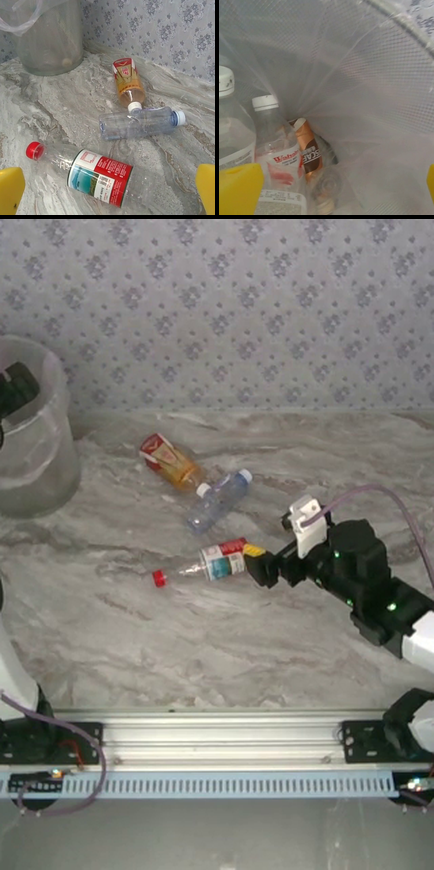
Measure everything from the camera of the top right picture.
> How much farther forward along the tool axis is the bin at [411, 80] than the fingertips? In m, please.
approx. 0.092 metres
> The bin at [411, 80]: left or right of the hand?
right
